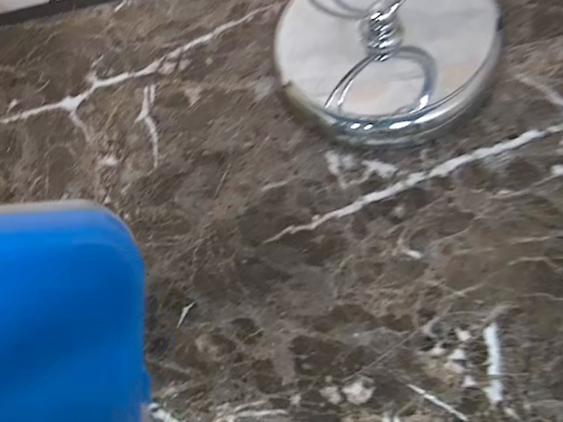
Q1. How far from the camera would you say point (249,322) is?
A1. ~37.9 centimetres

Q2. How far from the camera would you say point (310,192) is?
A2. ~40.7 centimetres

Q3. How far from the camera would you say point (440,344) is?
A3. ~36.6 centimetres

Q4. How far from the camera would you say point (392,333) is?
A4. ~37.0 centimetres

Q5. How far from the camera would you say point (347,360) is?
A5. ~36.7 centimetres

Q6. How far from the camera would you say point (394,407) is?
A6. ~35.6 centimetres

